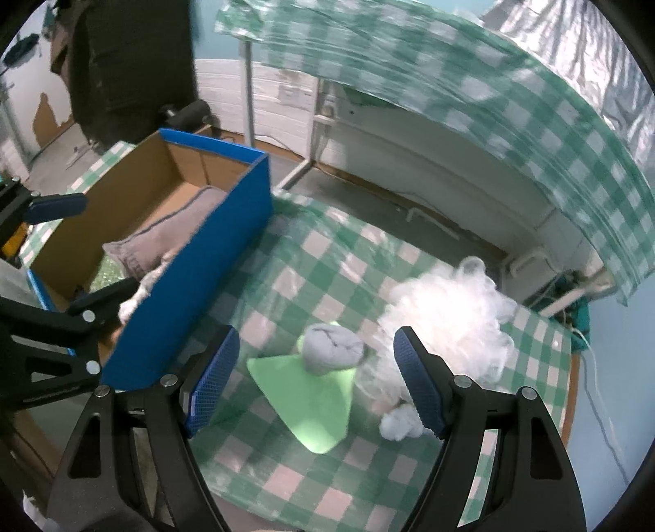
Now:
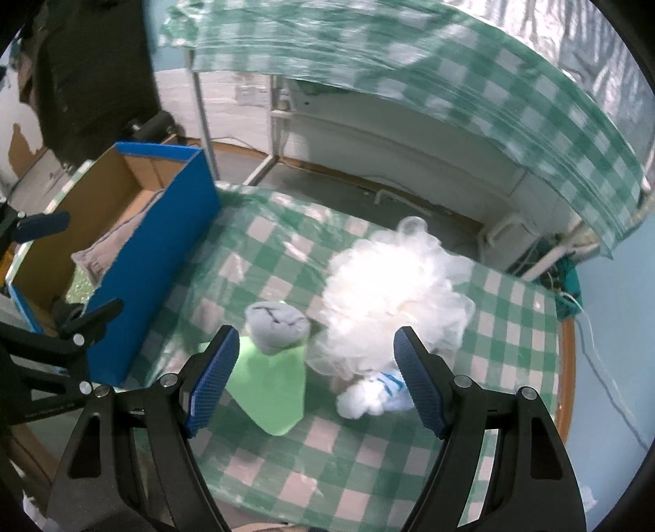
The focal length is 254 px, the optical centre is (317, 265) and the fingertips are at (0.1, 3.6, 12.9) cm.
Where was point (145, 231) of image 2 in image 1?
[205, 234]
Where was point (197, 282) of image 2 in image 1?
[248, 293]
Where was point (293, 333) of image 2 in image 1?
[351, 357]
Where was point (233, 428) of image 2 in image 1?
[277, 445]
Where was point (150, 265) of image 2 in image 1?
[201, 271]
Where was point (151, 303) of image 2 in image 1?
[194, 309]
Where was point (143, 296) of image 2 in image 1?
[189, 302]
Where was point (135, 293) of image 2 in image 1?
[182, 297]
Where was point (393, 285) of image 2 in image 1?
[454, 323]
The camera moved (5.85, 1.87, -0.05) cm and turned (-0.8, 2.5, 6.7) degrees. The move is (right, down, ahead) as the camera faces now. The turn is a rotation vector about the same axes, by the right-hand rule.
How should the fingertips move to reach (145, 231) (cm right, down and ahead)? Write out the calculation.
Same point in image 1: (205, 234)
Lens distortion: too large to triangulate
Estimated depth ≈ 22.0 cm
Right of the camera ≈ -18.1 cm
Down from the camera ≈ -3.6 cm
Offset = (right, down, depth) - fingertips = (-18.1, -3.6, 22.0) - (0.1, 3.6, 12.9) = (-18.2, -7.2, 9.1) cm
Is that point where the fingertips would close? no
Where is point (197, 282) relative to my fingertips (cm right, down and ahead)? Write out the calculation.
Same point in image 1: (248, 293)
Lens distortion: too large to triangulate
Estimated depth ≈ 28.7 cm
Right of the camera ≈ -14.8 cm
Down from the camera ≈ 2.1 cm
Offset = (right, down, depth) - fingertips = (-14.8, 2.1, 28.7) - (0.1, 3.6, 12.9) = (-14.9, -1.5, 15.8) cm
Is that point where the fingertips would close? no
